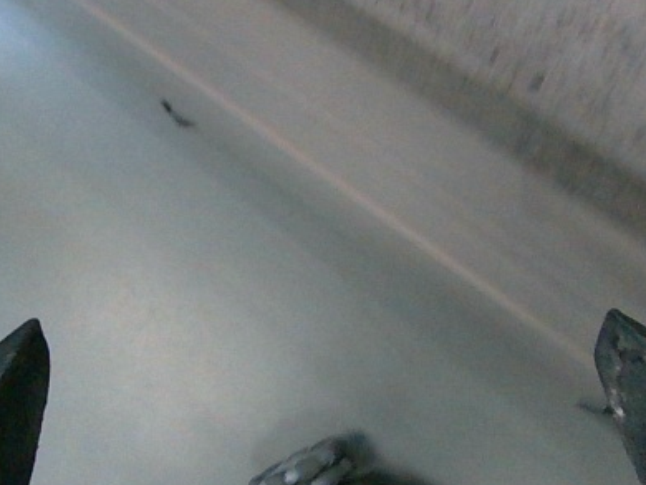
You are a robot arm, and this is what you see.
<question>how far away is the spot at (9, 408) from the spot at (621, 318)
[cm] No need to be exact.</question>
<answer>Roughly 9 centimeters.</answer>
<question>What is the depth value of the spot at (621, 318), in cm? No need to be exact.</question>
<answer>Roughly 11 centimeters.</answer>
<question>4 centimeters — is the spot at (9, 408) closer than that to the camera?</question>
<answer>No.</answer>
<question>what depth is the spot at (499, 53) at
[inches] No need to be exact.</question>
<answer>Roughly 7 inches.</answer>
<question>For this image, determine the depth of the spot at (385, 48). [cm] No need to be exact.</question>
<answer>Roughly 20 centimeters.</answer>
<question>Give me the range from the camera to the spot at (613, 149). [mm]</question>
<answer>Roughly 171 millimeters.</answer>
